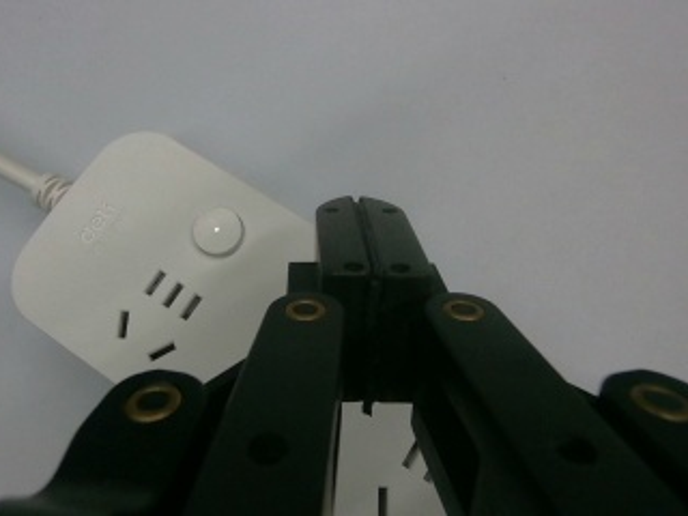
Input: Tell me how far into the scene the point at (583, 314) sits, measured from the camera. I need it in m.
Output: 0.166 metres
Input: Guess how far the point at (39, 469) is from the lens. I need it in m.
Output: 0.146 metres
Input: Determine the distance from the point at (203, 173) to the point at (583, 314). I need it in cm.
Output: 13.7 centimetres
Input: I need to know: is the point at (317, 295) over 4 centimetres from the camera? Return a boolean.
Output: True
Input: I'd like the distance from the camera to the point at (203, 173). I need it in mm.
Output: 141 millimetres
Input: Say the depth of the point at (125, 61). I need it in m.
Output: 0.185 metres
